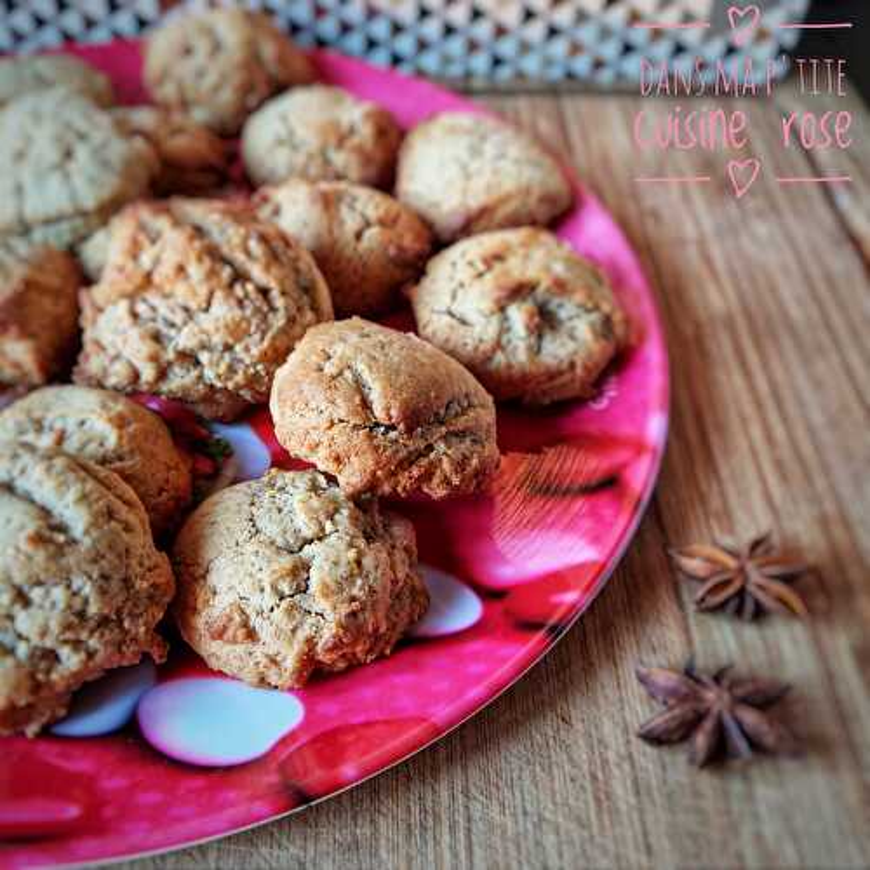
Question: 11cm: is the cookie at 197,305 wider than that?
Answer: no

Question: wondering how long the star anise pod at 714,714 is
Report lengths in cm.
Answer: 3cm

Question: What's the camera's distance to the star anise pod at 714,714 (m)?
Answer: 0.23m

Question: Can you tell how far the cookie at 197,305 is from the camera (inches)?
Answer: 10in

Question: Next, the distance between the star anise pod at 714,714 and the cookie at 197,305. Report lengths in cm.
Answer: 12cm

